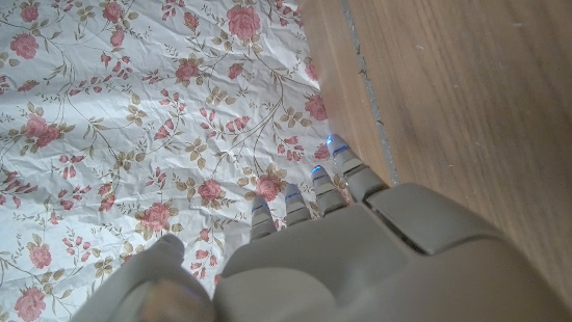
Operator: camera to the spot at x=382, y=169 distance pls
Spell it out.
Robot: twenty-nine centimetres
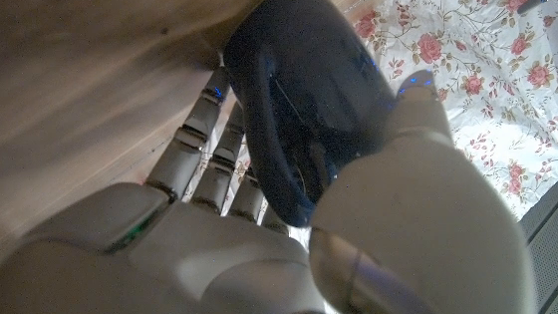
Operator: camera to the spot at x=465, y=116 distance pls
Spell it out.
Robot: sixty-nine centimetres
